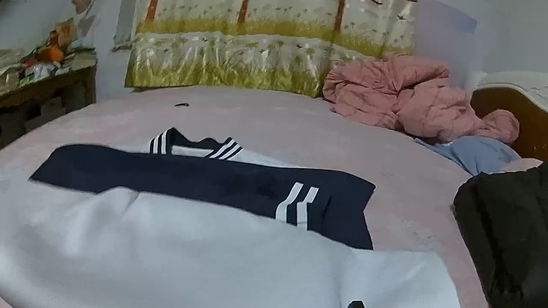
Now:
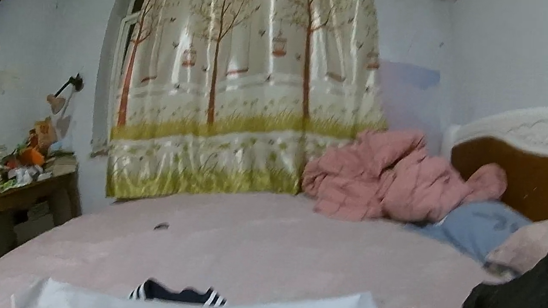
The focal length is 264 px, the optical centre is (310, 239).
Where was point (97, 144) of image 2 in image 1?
[120, 40]
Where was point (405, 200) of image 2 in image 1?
[419, 116]
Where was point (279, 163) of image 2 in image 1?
[303, 66]
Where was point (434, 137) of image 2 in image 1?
[459, 76]
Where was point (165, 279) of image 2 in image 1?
[185, 133]
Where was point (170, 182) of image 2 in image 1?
[192, 73]
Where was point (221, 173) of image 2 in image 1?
[244, 69]
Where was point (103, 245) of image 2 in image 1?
[123, 117]
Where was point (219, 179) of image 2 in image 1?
[241, 74]
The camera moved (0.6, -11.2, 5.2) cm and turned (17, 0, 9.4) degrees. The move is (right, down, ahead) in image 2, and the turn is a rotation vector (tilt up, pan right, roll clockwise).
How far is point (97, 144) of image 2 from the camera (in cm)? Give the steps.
Match in image 1: (120, 40)
Lens distortion: too large to triangulate
Depth by eye ≈ 123.5 cm
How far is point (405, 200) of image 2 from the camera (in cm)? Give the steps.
Match in image 1: (419, 116)
Lens distortion: too large to triangulate
Depth by eye ≈ 86.0 cm
